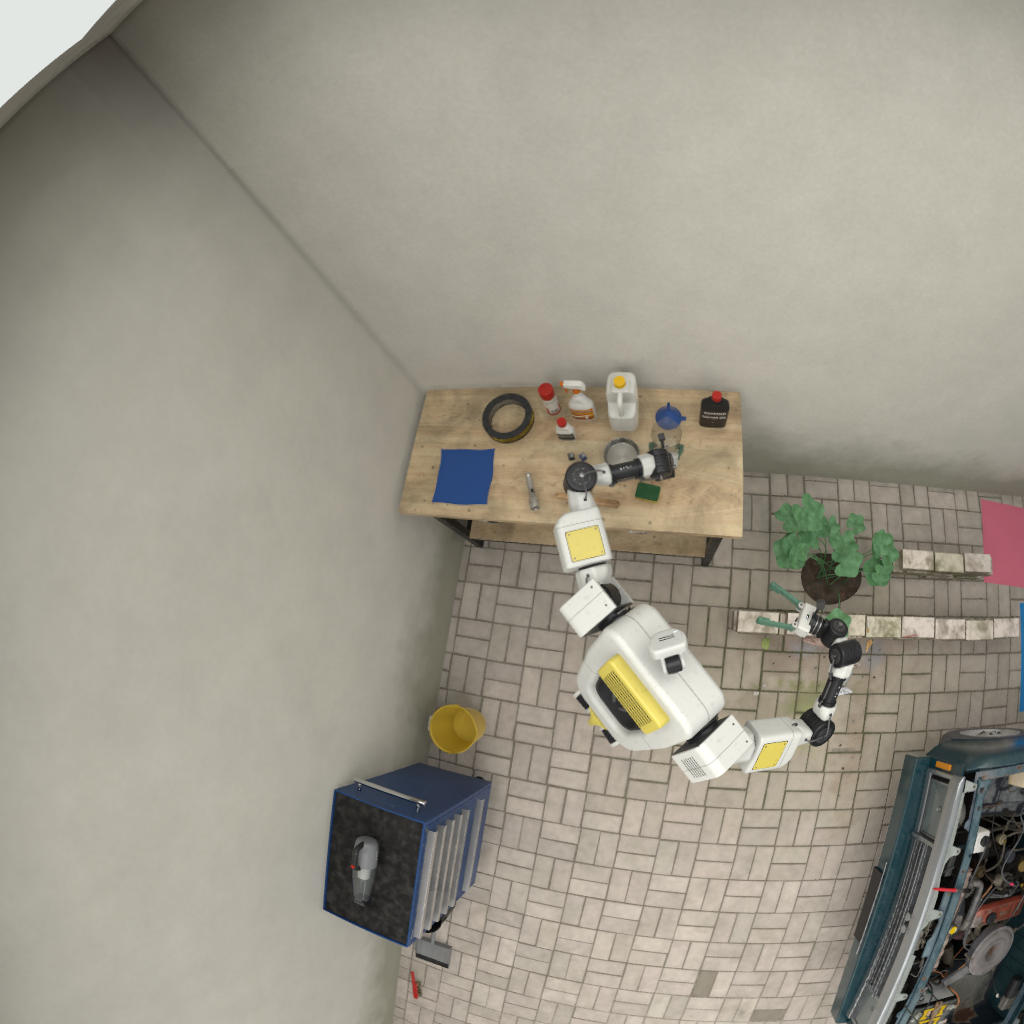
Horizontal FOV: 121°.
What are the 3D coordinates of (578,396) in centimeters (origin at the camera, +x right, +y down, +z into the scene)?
(26.9, -46.6, 191.5)

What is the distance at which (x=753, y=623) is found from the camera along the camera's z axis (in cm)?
220.5

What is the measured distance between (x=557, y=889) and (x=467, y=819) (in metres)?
0.888

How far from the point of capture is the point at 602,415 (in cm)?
206.3

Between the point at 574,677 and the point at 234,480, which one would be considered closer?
the point at 234,480

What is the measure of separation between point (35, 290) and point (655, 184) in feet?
5.082

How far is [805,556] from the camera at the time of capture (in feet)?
6.896

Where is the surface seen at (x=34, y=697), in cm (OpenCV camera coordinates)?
(-110.9, 43.1, 67.7)

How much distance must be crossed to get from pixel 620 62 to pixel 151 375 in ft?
4.488

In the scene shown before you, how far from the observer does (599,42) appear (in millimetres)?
680

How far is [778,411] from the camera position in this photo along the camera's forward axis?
1.985 metres

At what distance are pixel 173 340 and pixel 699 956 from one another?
374.5cm

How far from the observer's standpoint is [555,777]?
8.070 ft

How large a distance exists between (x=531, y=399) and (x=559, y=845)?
2.430 meters

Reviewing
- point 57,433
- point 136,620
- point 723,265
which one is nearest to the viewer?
point 57,433

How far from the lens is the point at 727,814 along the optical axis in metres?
2.119

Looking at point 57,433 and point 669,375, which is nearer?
point 57,433

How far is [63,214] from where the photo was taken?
0.630 metres

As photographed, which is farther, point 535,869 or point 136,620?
point 535,869

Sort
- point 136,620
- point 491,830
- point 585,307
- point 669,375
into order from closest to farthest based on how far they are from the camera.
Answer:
point 136,620, point 585,307, point 669,375, point 491,830

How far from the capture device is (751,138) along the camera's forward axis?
0.825 meters

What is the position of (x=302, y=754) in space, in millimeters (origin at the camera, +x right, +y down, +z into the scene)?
(-827, 957, 1633)

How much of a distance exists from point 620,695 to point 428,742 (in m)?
1.830
